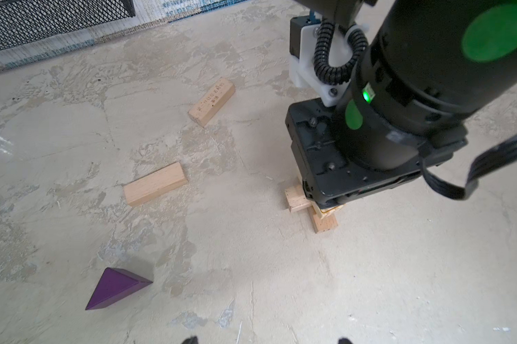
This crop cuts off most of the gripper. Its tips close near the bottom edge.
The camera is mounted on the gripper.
| the purple wedge seen at 115,288 sideways distance from gripper | 15 cm to the left |
| the purple wedge seen at 115,288 z distance from camera | 24 cm |
